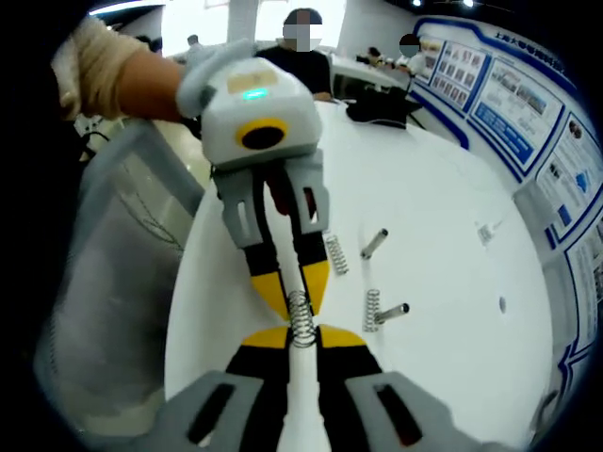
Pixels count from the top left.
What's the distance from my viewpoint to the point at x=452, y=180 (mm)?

The depth is 438 millimetres.

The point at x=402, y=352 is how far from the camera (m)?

Estimated at 0.193 metres.

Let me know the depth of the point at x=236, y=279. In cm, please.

Maybe 22.2 centimetres.

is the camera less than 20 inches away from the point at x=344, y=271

yes

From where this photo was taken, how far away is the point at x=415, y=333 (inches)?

About 8.2 inches from the camera.

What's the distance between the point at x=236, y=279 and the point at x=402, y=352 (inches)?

Around 8.9 inches, point to point.

